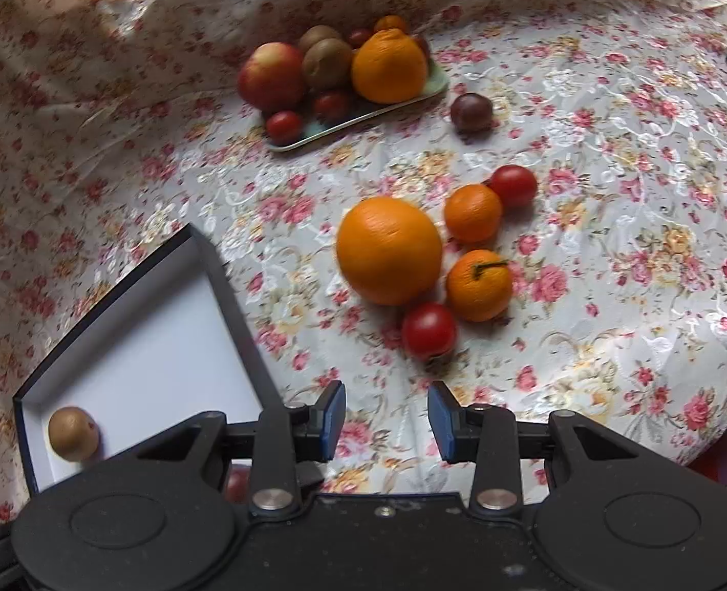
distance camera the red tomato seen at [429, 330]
21.9 cm
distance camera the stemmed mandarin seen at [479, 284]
21.6 cm
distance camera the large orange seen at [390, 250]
20.8 cm
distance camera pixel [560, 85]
29.2 cm
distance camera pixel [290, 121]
32.4 cm
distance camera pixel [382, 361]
24.6 cm
